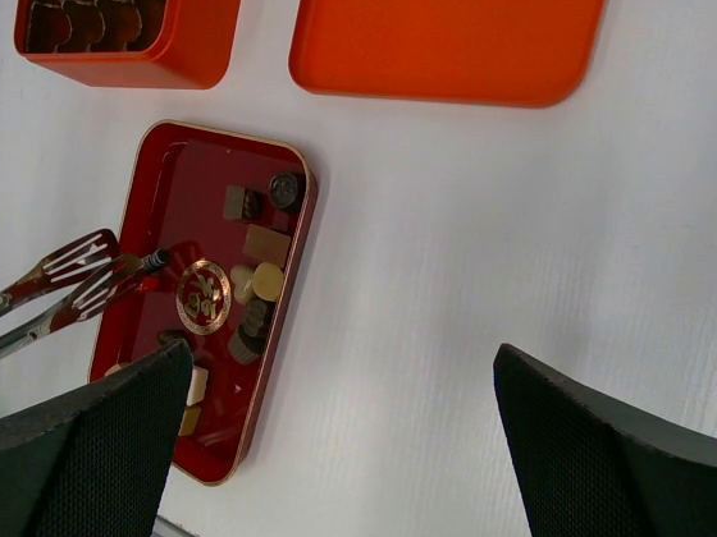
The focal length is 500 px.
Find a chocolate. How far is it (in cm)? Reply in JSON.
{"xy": [269, 281], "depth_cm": 32.5}
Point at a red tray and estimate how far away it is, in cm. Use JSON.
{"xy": [150, 198], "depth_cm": 39.5}
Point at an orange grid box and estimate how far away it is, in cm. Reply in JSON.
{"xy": [129, 67], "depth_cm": 35.5}
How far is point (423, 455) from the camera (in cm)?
29.1
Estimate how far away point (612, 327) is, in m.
0.25
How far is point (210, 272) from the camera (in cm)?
37.1
